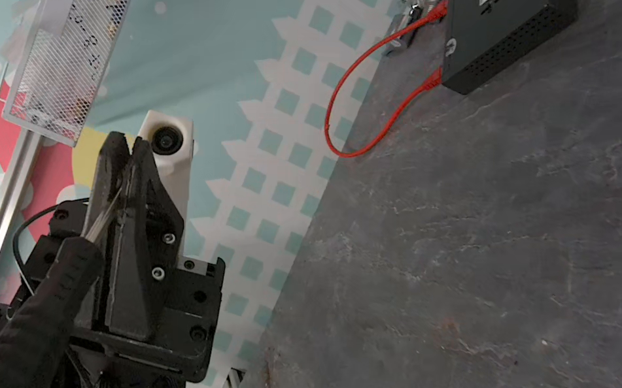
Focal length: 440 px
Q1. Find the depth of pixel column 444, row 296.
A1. Roughly 38.5 centimetres

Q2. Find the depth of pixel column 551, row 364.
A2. Roughly 29.8 centimetres

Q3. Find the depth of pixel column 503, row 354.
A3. Roughly 32.4 centimetres

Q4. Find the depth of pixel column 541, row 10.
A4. Roughly 38.2 centimetres

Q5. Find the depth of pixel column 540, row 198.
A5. Roughly 34.7 centimetres

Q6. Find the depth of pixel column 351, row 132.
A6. Roughly 64.8 centimetres

